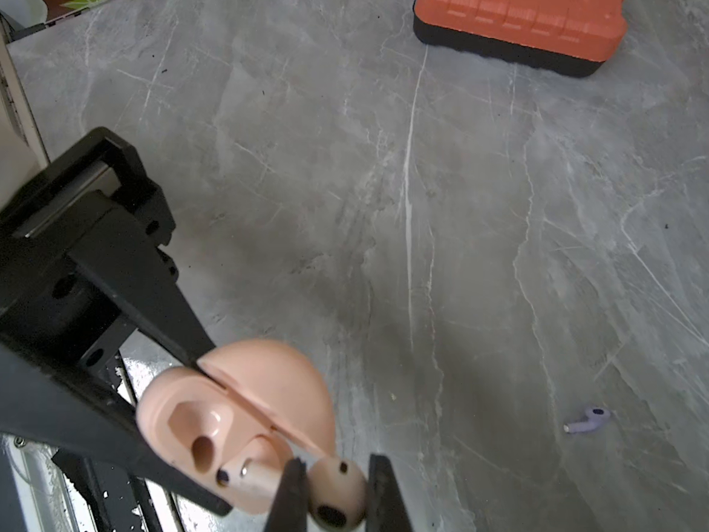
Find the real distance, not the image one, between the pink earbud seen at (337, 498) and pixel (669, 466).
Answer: Close to 13.0 inches.
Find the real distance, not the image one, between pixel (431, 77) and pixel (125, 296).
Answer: Close to 15.1 inches.
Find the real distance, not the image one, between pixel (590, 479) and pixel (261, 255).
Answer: Close to 11.4 inches.
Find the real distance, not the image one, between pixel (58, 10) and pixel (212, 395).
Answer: Close to 22.6 inches.
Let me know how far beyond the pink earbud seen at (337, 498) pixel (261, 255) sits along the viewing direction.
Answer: I'd say 9.9 inches.
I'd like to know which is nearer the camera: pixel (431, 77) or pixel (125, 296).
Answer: pixel (125, 296)
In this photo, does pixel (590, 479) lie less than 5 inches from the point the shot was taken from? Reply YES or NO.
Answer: NO
